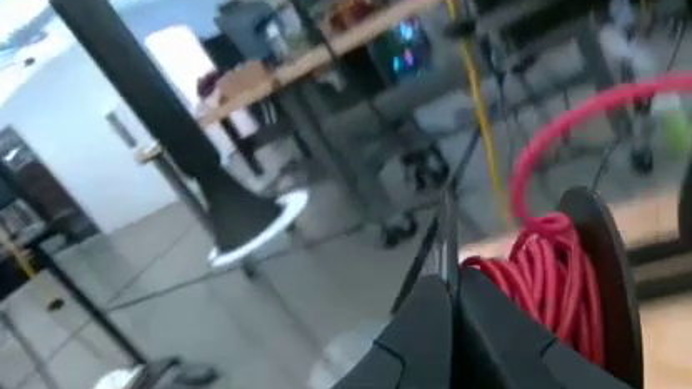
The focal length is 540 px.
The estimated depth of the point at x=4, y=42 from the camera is 443 centimeters.
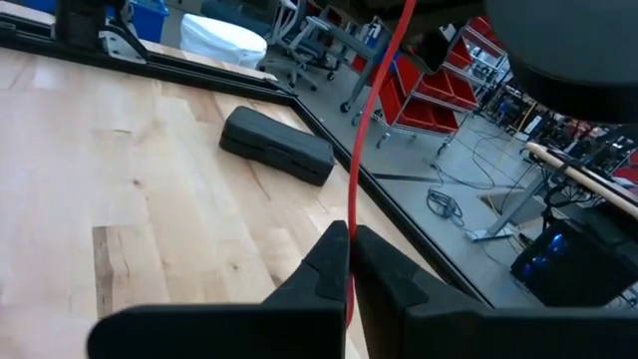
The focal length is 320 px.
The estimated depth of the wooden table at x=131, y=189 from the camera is 31 centimeters.
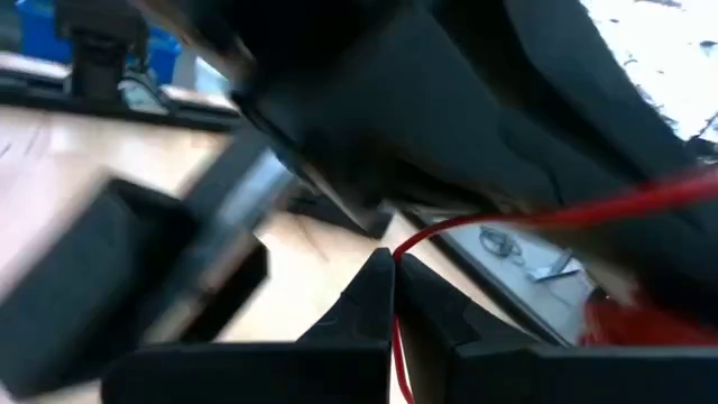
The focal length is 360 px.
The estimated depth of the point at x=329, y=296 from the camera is 33 centimeters.
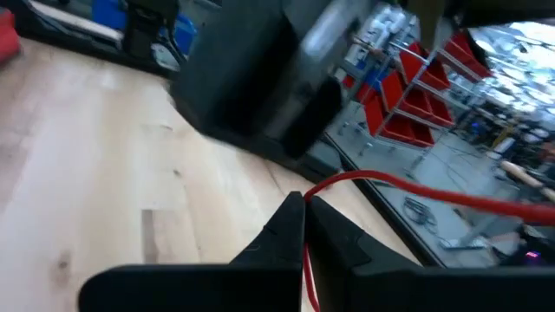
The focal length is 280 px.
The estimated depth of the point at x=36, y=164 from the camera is 24 centimeters.
